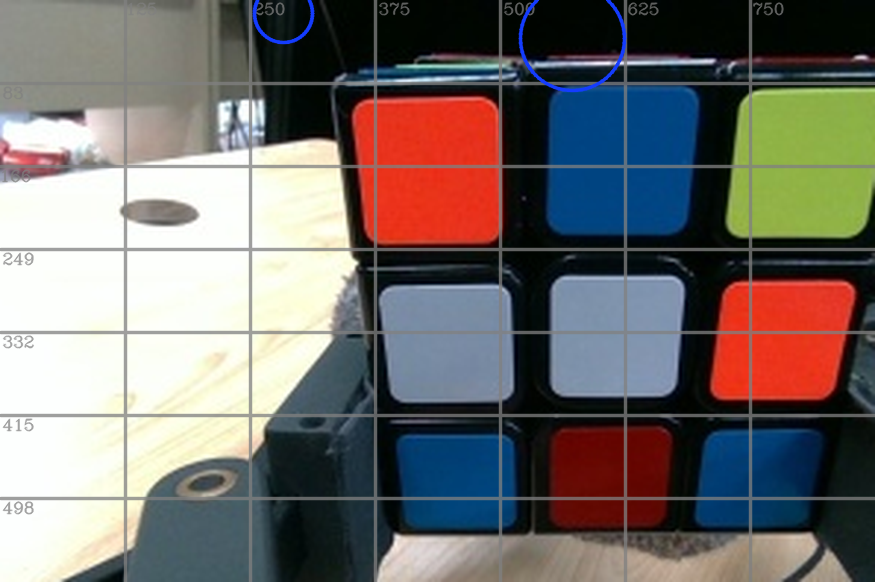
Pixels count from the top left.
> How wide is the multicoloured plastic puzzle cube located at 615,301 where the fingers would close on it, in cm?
6.1 centimeters
